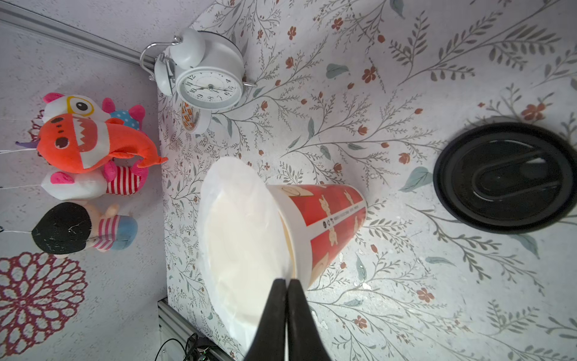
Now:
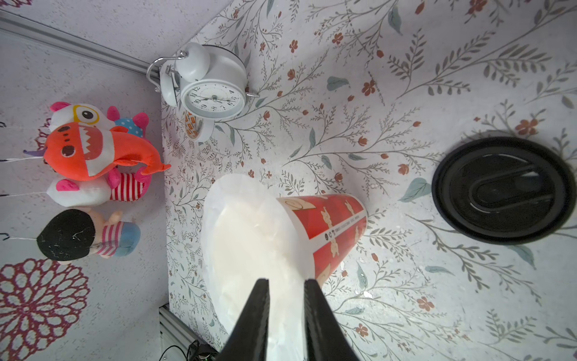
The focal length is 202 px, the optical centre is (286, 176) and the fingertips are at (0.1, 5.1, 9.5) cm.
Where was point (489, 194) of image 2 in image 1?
[492, 181]
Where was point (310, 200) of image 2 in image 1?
[308, 188]
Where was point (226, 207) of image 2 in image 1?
[221, 193]
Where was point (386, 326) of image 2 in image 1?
[385, 318]
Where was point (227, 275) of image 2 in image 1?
[223, 264]
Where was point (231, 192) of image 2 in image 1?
[224, 177]
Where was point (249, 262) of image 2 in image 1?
[244, 252]
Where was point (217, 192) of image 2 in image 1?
[212, 176]
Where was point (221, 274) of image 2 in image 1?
[216, 263]
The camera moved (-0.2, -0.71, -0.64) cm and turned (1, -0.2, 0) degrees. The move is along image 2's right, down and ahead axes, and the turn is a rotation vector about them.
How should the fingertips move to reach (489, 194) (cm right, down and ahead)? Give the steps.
Same point in image 1: (492, 181)
Lens distortion: small
Without the rotation = (492, 181) rotated by (-1, 0.2, 0) degrees = (494, 185)
Shift in y = 185 − 194 = -9 px, too small to triangulate
Depth by eye ≈ 17.9 cm
Right of the camera = (x − centre x) × depth / focal length = (489 − 286) × 17.9 / 202 = 18.0 cm
Down from the camera = (y − centre y) × depth / focal length = (194 − 176) × 17.9 / 202 = 1.6 cm
From the fingertips = (right, down, depth) − fingertips = (18.0, 1.6, 17.9) − (0.1, 5.1, 9.5) = (17.9, -3.5, 8.4) cm
If I closed now, would that point be between the fingertips? no
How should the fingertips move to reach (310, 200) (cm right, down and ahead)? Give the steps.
Same point in image 1: (308, 188)
Lens distortion: small
Without the rotation = (308, 188) rotated by (-1, 0.2, 0) degrees = (309, 192)
Shift in y = 192 − 200 = -8 px, too small to triangulate
Depth by eye ≈ 17.1 cm
Right of the camera = (x − centre x) × depth / focal length = (310 − 286) × 17.1 / 202 = 2.0 cm
Down from the camera = (y − centre y) × depth / focal length = (200 − 176) × 17.1 / 202 = 2.0 cm
From the fingertips = (right, down, depth) − fingertips = (2.0, 2.0, 17.1) − (0.1, 5.1, 9.5) = (1.9, -3.1, 7.6) cm
If I closed now, would that point be between the fingertips? no
